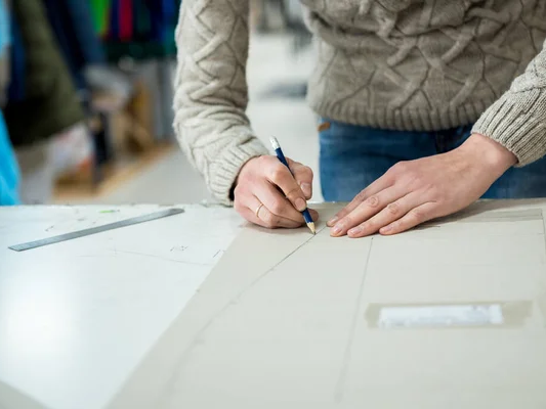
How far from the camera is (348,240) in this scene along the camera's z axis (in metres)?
0.87

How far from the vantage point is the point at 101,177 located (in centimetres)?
334

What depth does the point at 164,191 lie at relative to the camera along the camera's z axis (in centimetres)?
318

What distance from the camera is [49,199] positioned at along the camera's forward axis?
8.52 feet

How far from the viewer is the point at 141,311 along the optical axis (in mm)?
692

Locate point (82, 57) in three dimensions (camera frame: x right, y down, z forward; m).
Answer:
(-0.69, -0.53, 2.66)

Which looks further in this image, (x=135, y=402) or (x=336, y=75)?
(x=336, y=75)

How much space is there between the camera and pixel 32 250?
0.90 meters

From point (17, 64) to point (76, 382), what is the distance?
6.10 feet

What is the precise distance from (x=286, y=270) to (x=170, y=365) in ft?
0.73

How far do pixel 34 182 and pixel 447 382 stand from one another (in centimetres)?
210

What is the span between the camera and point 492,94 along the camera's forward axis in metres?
1.09

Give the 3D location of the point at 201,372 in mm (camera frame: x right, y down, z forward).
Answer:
(-56, 131, 566)

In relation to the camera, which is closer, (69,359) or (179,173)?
(69,359)

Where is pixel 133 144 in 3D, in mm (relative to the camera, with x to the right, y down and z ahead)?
(-756, -325, 3963)

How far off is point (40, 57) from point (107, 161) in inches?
49.8

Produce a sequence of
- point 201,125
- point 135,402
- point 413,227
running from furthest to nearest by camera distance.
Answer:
1. point 201,125
2. point 413,227
3. point 135,402

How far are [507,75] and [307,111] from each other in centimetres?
370

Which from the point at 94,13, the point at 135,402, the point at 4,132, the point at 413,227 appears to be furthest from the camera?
the point at 94,13

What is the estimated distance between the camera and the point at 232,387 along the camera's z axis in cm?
54

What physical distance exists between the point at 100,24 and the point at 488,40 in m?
2.20

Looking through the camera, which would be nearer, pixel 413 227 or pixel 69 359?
pixel 69 359

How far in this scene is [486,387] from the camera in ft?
1.70
